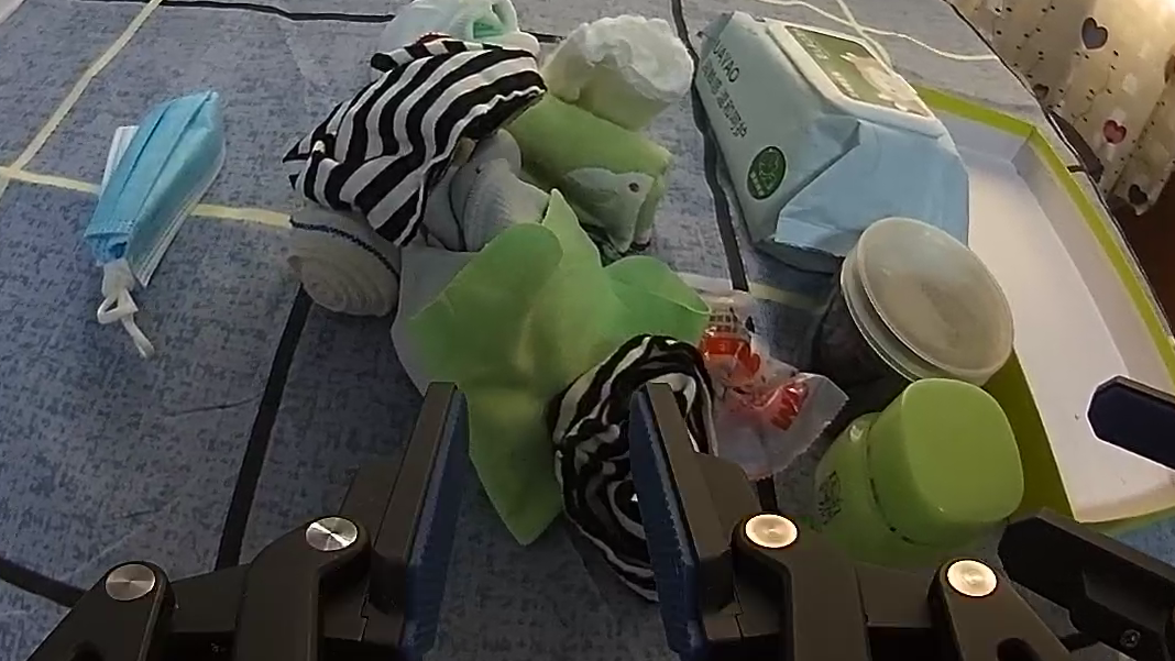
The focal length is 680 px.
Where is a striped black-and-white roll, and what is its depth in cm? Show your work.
Location: (372, 162)
Edge pixels: (335, 208), (486, 45)
Span in the image = sqrt((486 - 335)^2 + (208 - 45)^2) = 222 px
Physical span ≈ 6.2 cm
Distance from the camera = focal length * physical span / span in the image = 680 * 6.2 / 222 = 19.0 cm
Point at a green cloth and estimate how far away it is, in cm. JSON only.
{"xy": [611, 172], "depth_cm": 23.7}
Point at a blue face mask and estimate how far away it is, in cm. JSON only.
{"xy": [164, 162], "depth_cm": 22.1}
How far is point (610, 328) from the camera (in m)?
0.195
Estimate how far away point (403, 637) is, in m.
0.067
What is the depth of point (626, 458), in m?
0.172
